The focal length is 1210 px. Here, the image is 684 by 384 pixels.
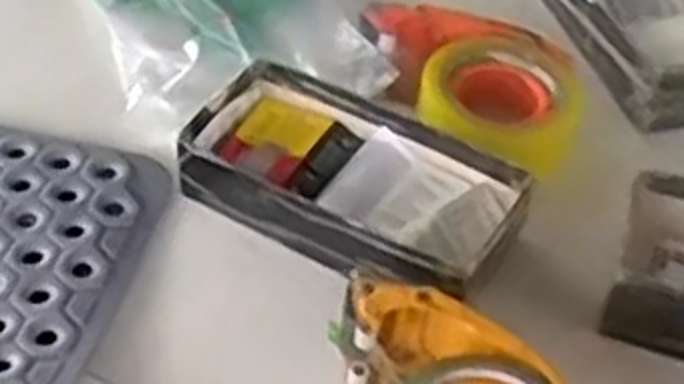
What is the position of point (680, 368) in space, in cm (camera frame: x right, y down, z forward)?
(20.4, 10.7, 76.7)

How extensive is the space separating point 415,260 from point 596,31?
31.9cm

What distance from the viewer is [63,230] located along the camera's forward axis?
792mm

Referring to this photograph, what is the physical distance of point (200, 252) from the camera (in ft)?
2.627

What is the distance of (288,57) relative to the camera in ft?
3.038

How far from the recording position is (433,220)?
2.570ft

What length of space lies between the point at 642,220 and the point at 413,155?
6.15 inches

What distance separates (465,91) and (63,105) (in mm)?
334

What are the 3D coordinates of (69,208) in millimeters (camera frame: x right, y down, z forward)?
(-185, 11, 809)

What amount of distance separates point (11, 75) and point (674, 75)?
0.539 meters

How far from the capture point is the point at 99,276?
766 millimetres

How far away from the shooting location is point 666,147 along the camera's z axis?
0.936m

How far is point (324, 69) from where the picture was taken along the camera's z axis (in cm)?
90.0

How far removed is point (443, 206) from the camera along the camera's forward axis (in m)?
0.815

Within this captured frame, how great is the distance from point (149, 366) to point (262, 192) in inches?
5.27

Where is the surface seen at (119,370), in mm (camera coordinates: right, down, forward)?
(-133, 107, 721)

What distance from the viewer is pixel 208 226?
813 millimetres
